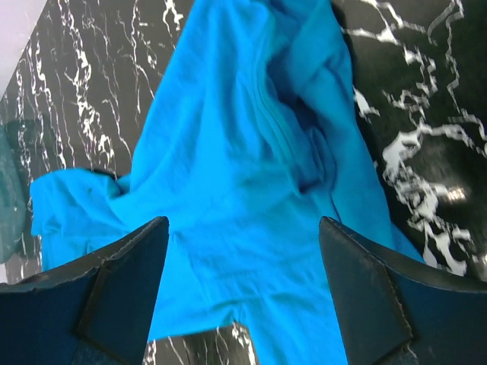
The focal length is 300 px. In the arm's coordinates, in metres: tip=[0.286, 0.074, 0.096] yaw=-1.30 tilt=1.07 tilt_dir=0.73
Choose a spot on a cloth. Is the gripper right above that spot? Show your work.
Cloth: pixel (251, 151)
Where the gripper would land: (310, 216)
Gap right in the picture: about -0.029 m
Gap up in the picture: about 0.044 m
Picture right, in the arm's axes = (cos(yaw), sin(yaw)) = (cos(-1.30), sin(-1.30)) = (0.267, -0.964)
Picture up, in the arm's axes = (-sin(yaw), cos(yaw)) = (0.964, 0.267)
Move = gap right * picture right + gap up * picture up = -0.029 * (0.267, -0.964) + 0.044 * (0.964, 0.267) = (0.035, 0.040) m
Target = tip + move = (0.286, 0.074) + (0.035, 0.040) = (0.321, 0.114) m
Distance to move = sqrt(0.035^2 + 0.040^2) = 0.053 m
Lined up (within 0.02 m)? 0.053 >= 0.02, so no
